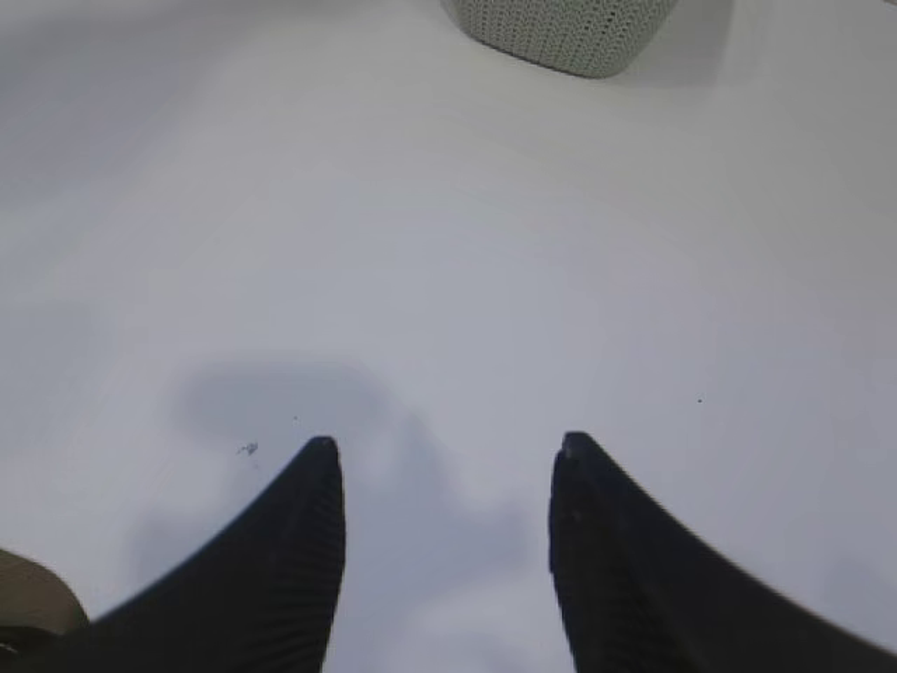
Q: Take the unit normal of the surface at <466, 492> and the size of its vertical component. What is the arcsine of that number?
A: approximately 90°
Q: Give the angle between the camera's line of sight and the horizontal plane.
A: approximately 63°
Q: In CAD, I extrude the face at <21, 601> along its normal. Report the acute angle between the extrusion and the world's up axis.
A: approximately 2°
